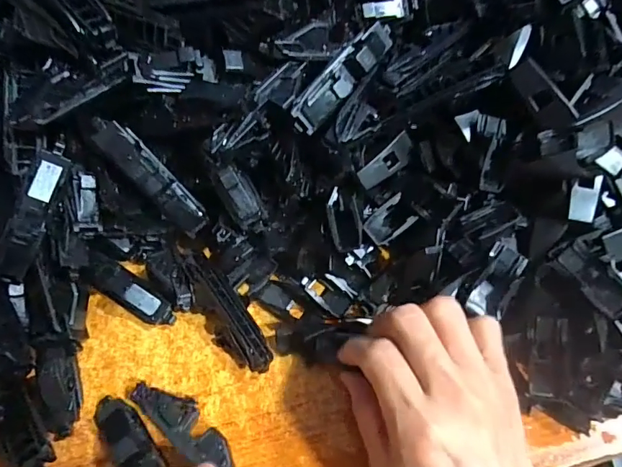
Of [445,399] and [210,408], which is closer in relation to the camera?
[445,399]

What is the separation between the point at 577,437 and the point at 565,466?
0.017 metres

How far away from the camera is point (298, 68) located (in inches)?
9.47

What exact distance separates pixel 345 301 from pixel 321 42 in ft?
0.489

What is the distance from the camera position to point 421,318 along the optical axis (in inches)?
7.91

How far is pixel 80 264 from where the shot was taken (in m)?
0.257

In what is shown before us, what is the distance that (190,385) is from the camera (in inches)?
9.94

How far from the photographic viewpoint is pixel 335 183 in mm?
262

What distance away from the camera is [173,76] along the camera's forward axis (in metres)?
0.220

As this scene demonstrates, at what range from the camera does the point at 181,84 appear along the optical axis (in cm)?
22.4

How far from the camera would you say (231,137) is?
22.5cm

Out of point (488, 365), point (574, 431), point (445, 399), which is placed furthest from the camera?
point (574, 431)

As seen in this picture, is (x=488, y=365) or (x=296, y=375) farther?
(x=296, y=375)

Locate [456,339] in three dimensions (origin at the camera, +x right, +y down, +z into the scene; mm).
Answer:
(64, 47, 199)

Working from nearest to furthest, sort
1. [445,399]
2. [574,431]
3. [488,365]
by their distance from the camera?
[445,399], [488,365], [574,431]

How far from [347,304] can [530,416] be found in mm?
115

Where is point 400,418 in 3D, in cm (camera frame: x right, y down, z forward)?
(3.6, 7.3, 17.8)

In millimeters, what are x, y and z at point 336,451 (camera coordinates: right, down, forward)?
(13, 115, 236)

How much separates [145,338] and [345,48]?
0.202m

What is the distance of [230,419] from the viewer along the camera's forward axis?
24.4 centimetres

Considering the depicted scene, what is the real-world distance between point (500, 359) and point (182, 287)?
0.172 m

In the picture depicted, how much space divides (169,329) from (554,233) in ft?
0.739

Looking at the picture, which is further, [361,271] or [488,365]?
[361,271]
